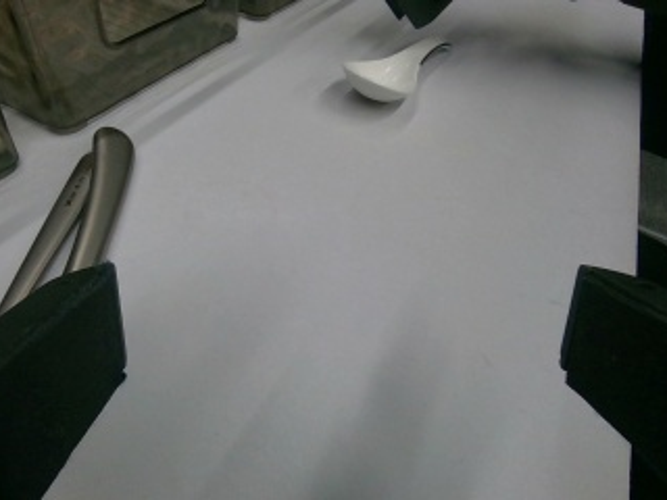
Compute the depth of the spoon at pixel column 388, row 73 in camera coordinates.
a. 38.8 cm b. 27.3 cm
b
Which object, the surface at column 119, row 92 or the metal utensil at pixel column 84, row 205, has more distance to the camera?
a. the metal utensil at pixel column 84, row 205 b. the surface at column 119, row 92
b
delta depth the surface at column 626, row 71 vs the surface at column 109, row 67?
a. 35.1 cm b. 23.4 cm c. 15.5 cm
c
